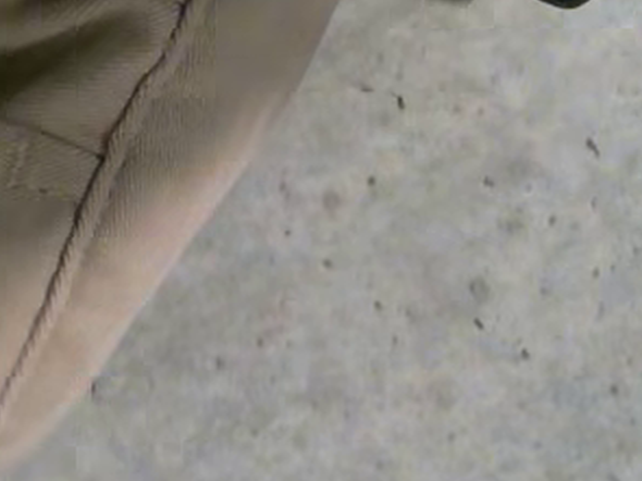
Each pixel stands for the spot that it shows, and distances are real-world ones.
**Question:** What distance separates the point at <318, 329> from the point at <394, 155>?
**Answer:** 122mm

**Question:** Distance of the point at <588, 194> from the lens?
**Answer:** 566mm

**Question:** Please tell me the depth of the point at <503, 77> as seen from the camera.
**Answer:** 574mm

**Question:** Say the depth of the point at <262, 362>.
**Answer:** 527mm

